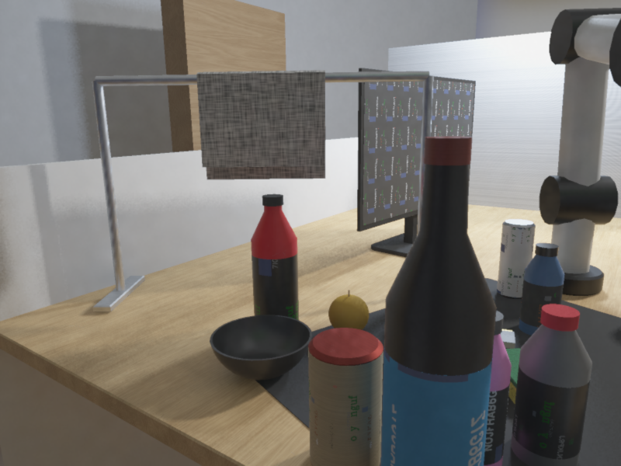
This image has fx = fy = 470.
**Range to the bottle located at (275, 262)? No need to be exact.**
Approximately 66 cm

**Please compare point (492, 336) and the can located at (515, 256) and say which is nearer to the camera.**
Point (492, 336)

**What depth would a depth sensor at the camera report for point (546, 441)? No need to be exact.**
Approximately 42 cm

**Range to point (472, 363)? No need to be exact.**
Approximately 31 cm

